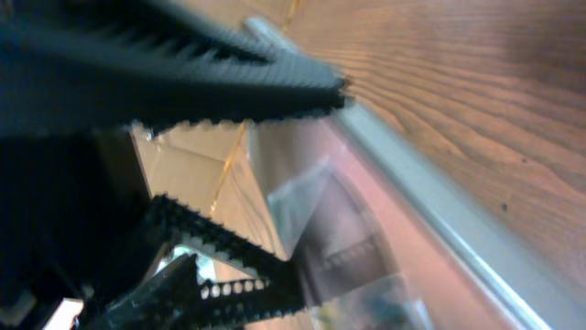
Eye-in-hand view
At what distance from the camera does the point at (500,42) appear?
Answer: 23.6 cm
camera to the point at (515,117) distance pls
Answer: 21.1 cm
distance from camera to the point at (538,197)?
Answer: 18.6 cm
